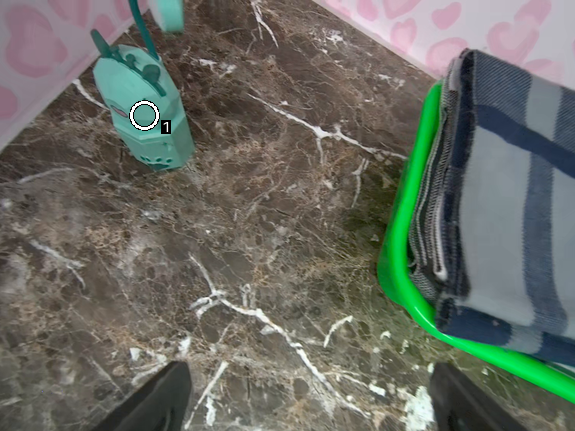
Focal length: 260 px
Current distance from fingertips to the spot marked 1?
About 22.0cm
